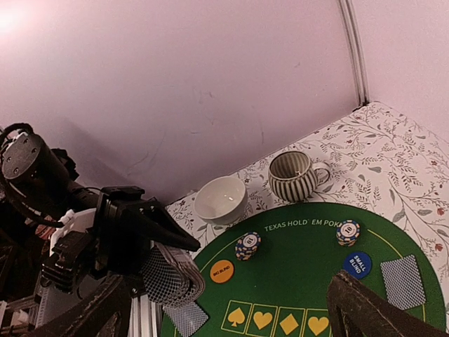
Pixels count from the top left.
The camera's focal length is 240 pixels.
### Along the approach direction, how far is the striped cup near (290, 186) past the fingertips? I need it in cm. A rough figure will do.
Around 32 cm to go.

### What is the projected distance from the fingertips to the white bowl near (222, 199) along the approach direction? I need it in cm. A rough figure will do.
39 cm more.

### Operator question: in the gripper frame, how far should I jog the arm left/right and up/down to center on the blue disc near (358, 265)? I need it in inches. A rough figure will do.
Move the gripper 8 in right and 8 in down.

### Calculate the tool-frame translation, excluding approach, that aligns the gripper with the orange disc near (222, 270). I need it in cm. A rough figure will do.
Go 1 cm left and 27 cm down.

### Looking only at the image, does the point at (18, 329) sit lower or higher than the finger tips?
The point at (18, 329) is lower in the image.

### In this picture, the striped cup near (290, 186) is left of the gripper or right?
Hmm, right.

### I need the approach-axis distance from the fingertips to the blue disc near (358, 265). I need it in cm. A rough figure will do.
Close to 16 cm.

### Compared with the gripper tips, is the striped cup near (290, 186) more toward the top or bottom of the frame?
The striped cup near (290, 186) is closer to the top edge than the gripper tips.

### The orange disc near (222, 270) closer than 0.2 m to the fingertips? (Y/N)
N

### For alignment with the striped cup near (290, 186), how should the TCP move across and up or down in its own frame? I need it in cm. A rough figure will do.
Move 12 cm right and 13 cm down.

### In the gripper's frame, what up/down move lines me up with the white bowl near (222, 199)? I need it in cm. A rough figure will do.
Move 21 cm down.

